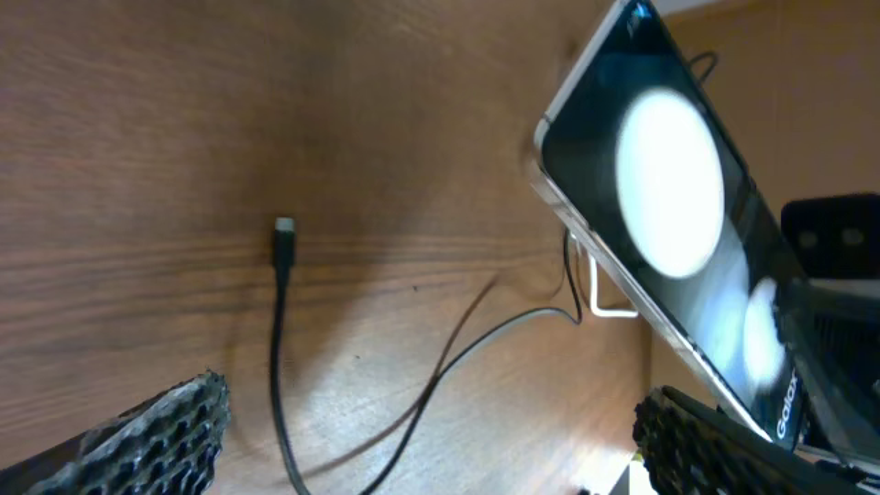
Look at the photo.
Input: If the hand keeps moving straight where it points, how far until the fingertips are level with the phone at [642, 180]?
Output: 49 mm forward.
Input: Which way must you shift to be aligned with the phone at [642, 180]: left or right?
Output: Pretty sure it's right.
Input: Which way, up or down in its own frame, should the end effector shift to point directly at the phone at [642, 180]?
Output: Go up.
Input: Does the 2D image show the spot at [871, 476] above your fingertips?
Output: No.
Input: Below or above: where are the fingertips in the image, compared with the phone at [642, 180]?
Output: In the image, the fingertips are below the phone at [642, 180].
